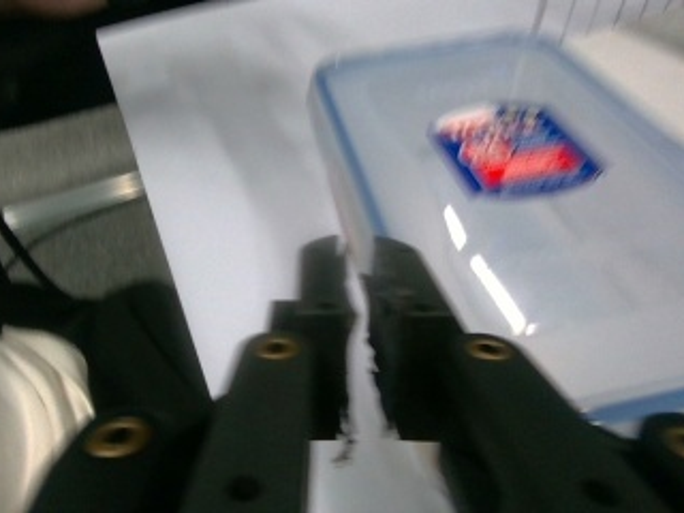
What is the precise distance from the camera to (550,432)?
56 millimetres

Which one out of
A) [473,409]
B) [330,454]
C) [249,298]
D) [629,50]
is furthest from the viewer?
[629,50]

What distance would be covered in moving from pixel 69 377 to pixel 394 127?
188 millimetres

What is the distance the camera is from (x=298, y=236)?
0.241 metres

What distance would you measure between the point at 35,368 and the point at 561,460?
0.227 meters

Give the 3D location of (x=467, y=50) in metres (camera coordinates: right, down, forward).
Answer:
(0.059, -0.098, 0.225)

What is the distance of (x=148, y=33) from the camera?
40.1 cm

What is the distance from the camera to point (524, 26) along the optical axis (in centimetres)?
38.5

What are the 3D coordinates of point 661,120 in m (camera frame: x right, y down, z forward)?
(0.183, -0.078, 0.278)

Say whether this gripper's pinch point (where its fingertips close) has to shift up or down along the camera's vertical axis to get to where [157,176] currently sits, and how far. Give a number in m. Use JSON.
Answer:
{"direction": "up", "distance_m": 0.055}

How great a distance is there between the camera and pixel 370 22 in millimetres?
400

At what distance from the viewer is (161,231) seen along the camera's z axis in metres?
0.246

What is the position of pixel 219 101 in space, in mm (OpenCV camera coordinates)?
(-88, -111, 326)

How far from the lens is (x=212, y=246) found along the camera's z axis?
0.237 m

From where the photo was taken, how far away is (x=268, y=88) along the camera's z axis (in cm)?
33.6

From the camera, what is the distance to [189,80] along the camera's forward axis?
1.136 feet

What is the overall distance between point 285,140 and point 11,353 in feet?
0.626

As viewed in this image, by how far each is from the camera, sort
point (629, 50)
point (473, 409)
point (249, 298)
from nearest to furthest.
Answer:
1. point (473, 409)
2. point (249, 298)
3. point (629, 50)

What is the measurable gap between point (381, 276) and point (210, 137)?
0.241m

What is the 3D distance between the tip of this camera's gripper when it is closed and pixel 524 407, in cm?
5.8

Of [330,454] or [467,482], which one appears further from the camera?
[330,454]

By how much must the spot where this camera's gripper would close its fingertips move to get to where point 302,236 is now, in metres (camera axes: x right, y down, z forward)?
(-0.022, -0.017, 0.128)

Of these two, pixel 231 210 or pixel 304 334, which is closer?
pixel 304 334

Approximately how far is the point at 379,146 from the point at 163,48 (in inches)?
11.30

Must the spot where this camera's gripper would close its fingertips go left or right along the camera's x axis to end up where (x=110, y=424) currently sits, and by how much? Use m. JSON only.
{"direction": "left", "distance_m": 0.030}

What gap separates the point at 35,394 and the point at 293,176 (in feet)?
0.558

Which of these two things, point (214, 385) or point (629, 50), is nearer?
point (214, 385)
